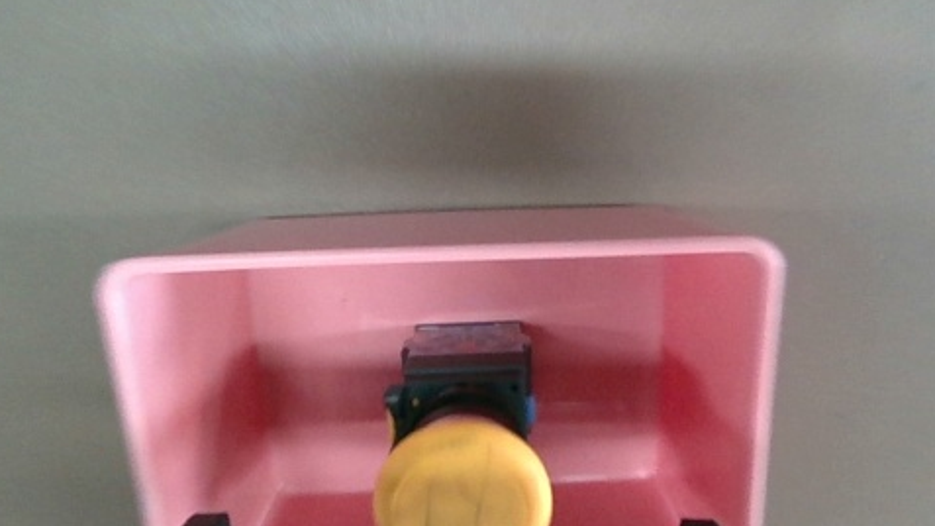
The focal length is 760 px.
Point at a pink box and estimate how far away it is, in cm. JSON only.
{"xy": [253, 338], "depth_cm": 23.5}
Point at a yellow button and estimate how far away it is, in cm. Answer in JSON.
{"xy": [461, 499], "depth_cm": 16.2}
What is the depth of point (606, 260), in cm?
23.5
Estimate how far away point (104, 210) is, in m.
0.22
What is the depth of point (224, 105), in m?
0.22
